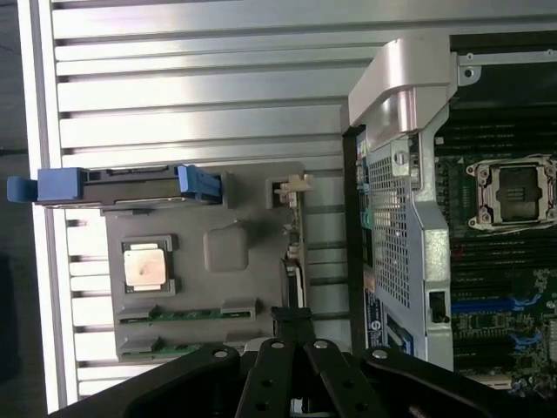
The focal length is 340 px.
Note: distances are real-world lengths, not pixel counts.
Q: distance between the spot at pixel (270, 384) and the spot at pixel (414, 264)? 16.8 cm.
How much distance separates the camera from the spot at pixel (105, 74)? 37.8 cm.
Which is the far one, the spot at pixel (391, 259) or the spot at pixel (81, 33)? The spot at pixel (81, 33).
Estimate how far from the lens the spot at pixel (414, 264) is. 22.5 cm.
